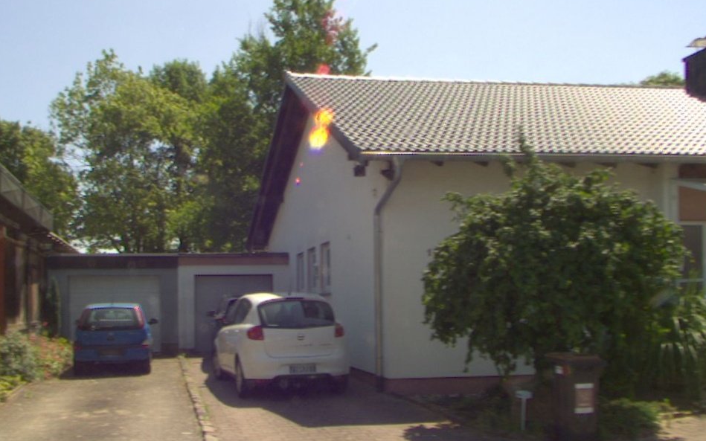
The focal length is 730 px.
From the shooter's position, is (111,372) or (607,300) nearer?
(607,300)

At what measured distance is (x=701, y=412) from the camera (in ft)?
32.1

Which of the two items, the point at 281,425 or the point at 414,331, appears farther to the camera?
the point at 414,331

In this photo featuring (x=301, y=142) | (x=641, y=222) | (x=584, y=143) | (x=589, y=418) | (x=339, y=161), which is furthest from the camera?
(x=301, y=142)

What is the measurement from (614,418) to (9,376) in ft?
32.1

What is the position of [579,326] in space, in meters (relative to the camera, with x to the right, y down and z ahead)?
(2.28, 1.05, 7.75)

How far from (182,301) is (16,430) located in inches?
453

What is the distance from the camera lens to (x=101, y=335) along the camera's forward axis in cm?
1427

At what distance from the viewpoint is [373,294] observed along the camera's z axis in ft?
40.8

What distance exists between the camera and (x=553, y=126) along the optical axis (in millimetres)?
14010

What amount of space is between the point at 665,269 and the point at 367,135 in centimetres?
515

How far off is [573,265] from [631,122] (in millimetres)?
7455

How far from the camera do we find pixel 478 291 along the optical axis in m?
8.39

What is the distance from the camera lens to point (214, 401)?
35.0 ft

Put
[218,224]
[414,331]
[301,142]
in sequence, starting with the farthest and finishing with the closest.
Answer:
[218,224], [301,142], [414,331]

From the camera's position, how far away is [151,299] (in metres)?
19.7

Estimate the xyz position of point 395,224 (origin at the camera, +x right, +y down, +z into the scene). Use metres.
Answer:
(0.64, 0.08, 11.73)

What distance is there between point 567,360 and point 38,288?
13.6 meters

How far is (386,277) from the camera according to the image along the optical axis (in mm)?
11746

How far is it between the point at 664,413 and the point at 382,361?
13.2 ft

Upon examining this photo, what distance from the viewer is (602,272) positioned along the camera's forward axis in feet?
26.1

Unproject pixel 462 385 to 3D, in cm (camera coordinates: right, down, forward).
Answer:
(172, 254, 1177)

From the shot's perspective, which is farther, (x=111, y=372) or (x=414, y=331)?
(x=111, y=372)
